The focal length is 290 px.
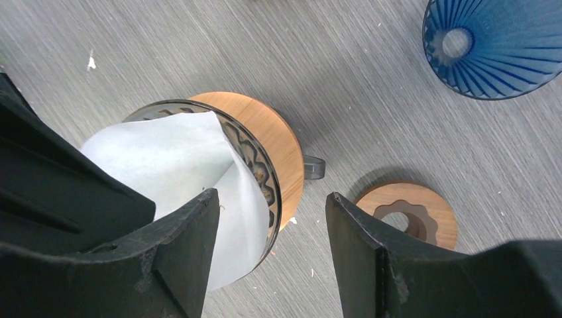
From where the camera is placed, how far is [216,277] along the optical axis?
13.9 cm

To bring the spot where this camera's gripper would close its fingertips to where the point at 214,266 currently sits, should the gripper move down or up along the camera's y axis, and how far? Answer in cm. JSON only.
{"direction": "down", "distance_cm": 3.2}

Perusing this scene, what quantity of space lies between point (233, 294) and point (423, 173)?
0.252m

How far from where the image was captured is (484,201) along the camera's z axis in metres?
0.275

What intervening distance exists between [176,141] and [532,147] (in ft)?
1.011

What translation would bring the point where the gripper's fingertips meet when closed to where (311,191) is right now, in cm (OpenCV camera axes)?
(3.8, 1.3, 15.2)

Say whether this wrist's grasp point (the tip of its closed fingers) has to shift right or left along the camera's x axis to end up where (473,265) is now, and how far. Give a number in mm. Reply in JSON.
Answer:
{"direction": "right", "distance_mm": 32}

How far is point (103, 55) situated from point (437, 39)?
0.331m

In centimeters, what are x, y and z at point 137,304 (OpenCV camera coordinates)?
(-3.1, 3.2, 6.4)

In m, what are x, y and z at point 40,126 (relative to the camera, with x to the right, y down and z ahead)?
(-0.076, -0.011, 0.091)

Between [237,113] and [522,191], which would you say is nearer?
[237,113]

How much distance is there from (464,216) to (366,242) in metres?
0.255

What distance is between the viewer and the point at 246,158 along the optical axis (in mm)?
130

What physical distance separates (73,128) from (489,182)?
44.9cm

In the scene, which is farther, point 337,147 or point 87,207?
point 337,147

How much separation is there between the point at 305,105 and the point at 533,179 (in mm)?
225

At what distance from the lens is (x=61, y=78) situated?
32.3 centimetres

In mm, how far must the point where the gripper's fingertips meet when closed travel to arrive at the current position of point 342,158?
157

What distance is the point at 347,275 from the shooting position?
0.106 meters

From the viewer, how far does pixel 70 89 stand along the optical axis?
1.061 ft

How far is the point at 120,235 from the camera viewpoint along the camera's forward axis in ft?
0.373

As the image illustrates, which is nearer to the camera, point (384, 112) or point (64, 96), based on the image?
point (384, 112)

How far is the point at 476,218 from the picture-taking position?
0.917 ft

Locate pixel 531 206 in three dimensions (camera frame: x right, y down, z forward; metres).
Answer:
(0.241, 0.042, 0.269)

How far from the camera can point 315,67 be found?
0.277 metres

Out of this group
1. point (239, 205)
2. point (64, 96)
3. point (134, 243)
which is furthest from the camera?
point (64, 96)

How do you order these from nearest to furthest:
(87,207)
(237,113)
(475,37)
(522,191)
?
(87,207) → (237,113) → (475,37) → (522,191)
